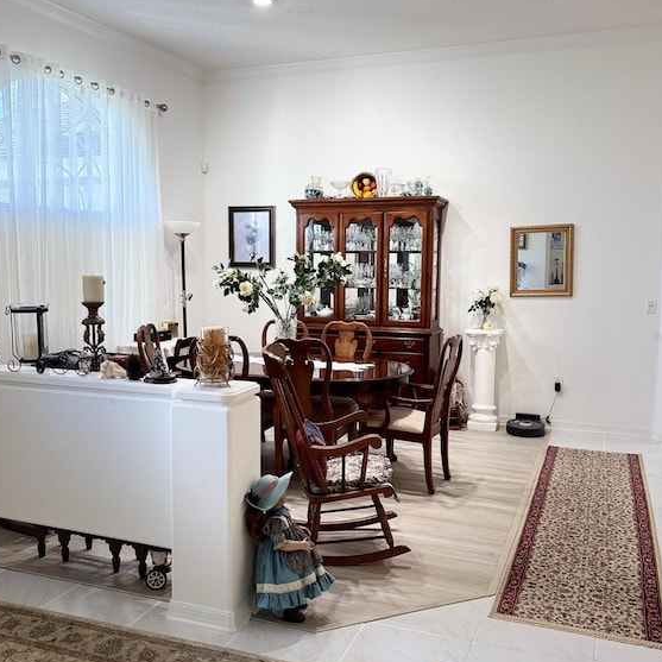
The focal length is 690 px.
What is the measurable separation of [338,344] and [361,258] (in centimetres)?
122

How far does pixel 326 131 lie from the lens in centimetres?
627

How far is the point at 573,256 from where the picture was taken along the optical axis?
5.59m

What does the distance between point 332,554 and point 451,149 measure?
385 cm

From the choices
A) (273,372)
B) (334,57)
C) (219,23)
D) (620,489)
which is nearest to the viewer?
(273,372)

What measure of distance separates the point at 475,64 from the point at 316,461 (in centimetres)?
412

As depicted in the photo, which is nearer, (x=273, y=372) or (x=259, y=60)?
(x=273, y=372)

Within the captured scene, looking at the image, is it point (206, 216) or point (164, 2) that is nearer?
point (164, 2)

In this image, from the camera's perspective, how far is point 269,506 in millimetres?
2597

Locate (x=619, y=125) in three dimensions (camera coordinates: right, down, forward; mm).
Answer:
(2262, -1611, 5410)

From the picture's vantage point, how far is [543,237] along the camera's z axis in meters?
5.66

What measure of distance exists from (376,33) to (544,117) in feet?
4.98

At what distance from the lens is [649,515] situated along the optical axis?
3.79 meters

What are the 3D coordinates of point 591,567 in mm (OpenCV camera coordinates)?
(1179, 1072, 3112)

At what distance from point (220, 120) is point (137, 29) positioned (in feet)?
4.66

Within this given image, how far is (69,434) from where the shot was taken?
2.90m

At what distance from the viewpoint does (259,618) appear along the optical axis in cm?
265

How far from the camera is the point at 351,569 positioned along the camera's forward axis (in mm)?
3106

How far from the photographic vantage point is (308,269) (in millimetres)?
4573

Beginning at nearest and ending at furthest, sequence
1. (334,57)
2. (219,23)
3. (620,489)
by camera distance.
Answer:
(620,489) < (219,23) < (334,57)

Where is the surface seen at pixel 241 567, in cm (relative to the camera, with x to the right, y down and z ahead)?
(-34, 90, 261)

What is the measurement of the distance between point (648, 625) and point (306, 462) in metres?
1.49
